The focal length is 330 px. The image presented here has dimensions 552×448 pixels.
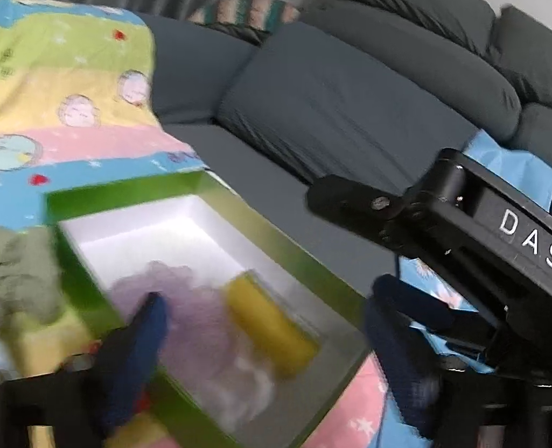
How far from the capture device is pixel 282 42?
75.5cm

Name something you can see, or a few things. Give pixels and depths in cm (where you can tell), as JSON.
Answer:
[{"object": "grey sofa", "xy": [351, 99], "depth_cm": 68.7}, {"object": "green box", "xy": [141, 192], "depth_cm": 32.8}, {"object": "grey-green cloth", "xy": [22, 271], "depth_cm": 19.2}, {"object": "yellow sponge", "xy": [270, 333]}, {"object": "purple mesh pouf", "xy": [184, 319]}]

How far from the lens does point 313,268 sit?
0.329m

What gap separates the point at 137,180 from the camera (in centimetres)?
31.3

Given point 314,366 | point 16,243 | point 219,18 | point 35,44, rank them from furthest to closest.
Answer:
1. point 219,18
2. point 35,44
3. point 314,366
4. point 16,243

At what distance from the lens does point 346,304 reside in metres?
0.316

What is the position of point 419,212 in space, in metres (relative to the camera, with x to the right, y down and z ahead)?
(0.039, -0.003, 0.083)

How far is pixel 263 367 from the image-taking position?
0.276 m

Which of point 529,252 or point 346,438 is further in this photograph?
point 346,438

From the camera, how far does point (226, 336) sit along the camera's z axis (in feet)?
0.838

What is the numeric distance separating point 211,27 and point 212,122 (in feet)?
1.095

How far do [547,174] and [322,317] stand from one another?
62.9 cm

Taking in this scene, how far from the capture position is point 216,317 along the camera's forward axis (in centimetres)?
26.2

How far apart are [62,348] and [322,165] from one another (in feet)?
1.906

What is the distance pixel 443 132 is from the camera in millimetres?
641

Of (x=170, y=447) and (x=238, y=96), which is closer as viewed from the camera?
(x=170, y=447)

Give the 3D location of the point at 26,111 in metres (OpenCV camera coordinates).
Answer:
(-0.408, -0.180, 0.407)

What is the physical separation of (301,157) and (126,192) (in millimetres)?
449
